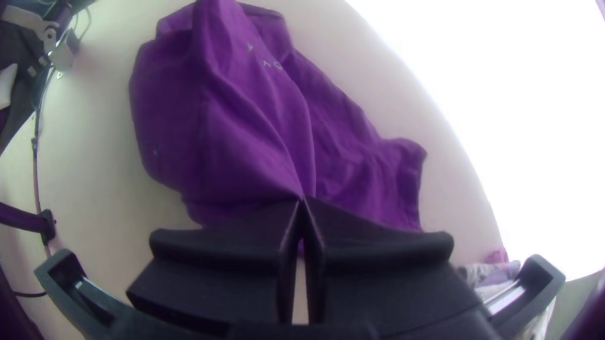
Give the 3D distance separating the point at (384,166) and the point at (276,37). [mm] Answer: about 246mm
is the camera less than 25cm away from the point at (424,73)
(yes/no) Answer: no
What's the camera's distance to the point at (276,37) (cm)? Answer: about 30.4cm
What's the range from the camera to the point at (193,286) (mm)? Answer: about 31mm
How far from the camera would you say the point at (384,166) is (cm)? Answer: about 26.7cm
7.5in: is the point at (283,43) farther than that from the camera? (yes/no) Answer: yes
